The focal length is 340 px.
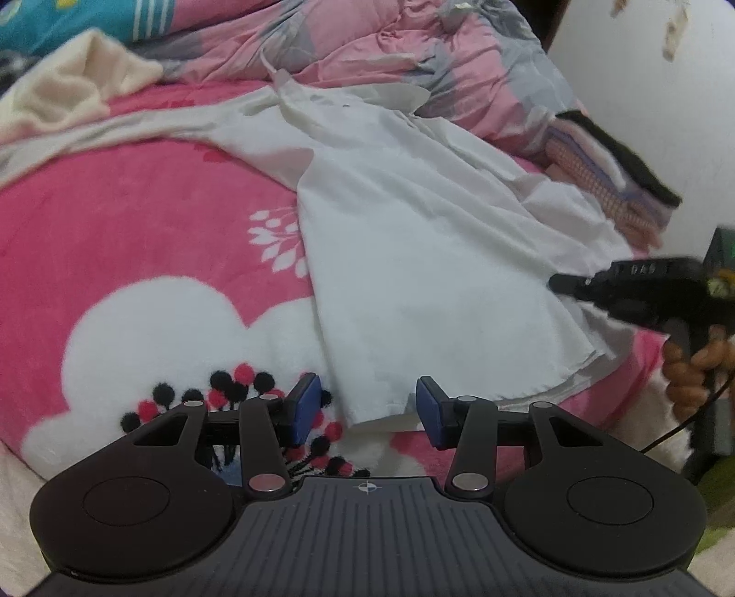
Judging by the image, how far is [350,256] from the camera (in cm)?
22.1

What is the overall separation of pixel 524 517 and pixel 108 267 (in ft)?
0.720

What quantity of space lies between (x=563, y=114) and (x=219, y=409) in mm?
802

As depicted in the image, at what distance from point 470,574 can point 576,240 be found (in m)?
0.403

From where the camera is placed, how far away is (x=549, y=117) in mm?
625

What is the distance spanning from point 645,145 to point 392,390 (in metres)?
1.689

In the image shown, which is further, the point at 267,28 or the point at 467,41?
the point at 467,41

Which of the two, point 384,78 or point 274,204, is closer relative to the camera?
point 274,204

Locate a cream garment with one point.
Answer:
(77, 87)

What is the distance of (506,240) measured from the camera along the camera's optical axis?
0.257 metres

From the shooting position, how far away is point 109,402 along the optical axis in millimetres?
118

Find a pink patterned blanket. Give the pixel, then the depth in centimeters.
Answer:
(138, 207), 20.0 centimeters

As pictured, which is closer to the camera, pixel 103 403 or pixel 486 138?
pixel 103 403

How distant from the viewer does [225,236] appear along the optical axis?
0.207 m

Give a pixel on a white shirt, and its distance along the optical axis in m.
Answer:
(412, 253), 0.238 m

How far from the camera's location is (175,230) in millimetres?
196

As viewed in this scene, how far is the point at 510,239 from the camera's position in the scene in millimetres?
261

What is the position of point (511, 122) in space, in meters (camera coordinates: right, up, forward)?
(0.313, 0.399, 0.641)

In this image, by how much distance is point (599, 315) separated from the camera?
0.847 feet

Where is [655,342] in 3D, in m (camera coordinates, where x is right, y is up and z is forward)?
(0.341, -0.049, 0.303)
